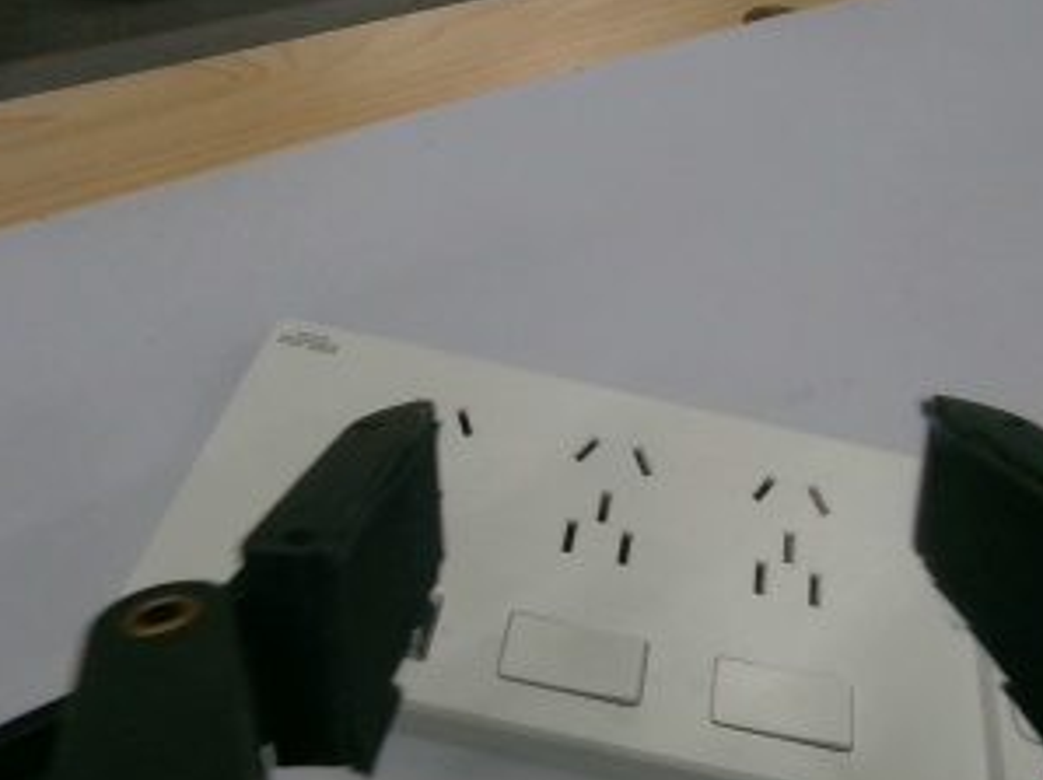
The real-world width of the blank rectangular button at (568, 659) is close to 1.2 centimeters.
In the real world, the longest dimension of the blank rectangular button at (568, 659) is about 2.9 centimeters.
